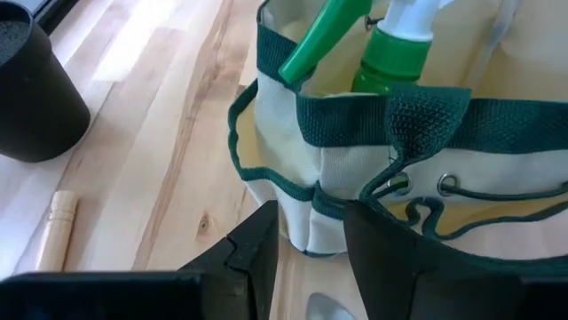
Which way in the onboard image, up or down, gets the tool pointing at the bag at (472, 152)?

Up.

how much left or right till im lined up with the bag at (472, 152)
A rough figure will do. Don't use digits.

Right by sixty-four millimetres.

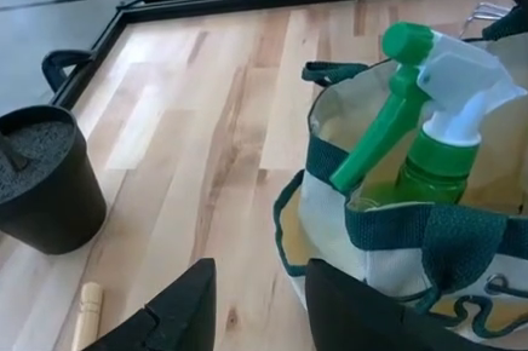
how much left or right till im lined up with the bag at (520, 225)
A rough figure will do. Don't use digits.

Right by one hundred eight millimetres.

